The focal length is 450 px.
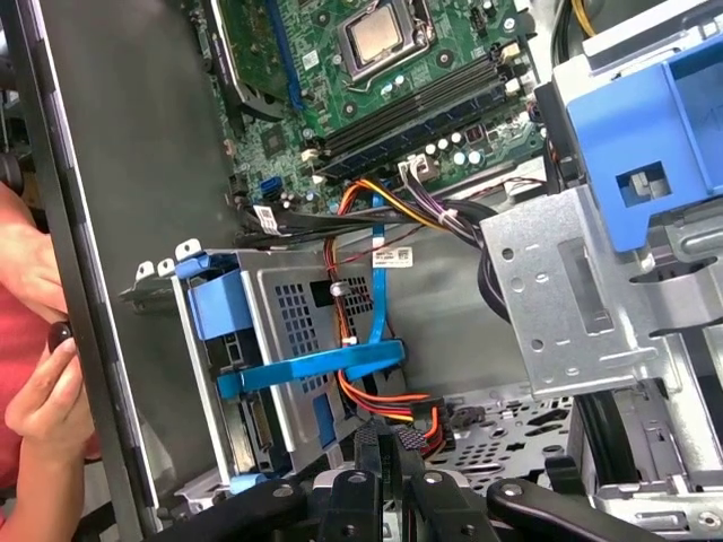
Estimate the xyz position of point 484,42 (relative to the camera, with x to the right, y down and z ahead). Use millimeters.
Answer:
(80, -151, 284)

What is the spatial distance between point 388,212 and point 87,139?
181mm

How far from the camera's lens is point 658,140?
117 mm

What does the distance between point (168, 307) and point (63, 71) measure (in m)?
0.150

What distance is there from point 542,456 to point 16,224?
620 mm

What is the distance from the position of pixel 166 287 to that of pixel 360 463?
178 mm

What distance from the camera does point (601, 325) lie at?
0.437 ft

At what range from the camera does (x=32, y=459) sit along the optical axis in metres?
0.467

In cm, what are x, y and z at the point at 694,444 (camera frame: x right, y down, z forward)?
(9.4, 4.7, 12.5)

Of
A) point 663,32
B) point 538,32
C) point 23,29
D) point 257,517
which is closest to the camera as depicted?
point 257,517

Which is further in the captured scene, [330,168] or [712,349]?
[330,168]

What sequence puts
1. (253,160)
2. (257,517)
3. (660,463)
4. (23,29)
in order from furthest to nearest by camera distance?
(253,160)
(23,29)
(660,463)
(257,517)

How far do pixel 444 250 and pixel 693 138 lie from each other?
211 millimetres

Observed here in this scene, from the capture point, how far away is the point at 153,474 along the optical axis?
0.230 m

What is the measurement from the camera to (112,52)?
30.1 cm

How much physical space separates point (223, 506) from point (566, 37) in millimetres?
294

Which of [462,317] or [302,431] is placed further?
[462,317]

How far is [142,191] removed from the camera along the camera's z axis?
0.292 meters

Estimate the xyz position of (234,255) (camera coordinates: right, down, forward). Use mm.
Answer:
(-64, -11, 228)

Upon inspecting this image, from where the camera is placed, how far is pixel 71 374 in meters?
0.447

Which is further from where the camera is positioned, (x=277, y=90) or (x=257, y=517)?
(x=277, y=90)

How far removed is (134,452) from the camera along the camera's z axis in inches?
9.00

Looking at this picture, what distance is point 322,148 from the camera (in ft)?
1.076
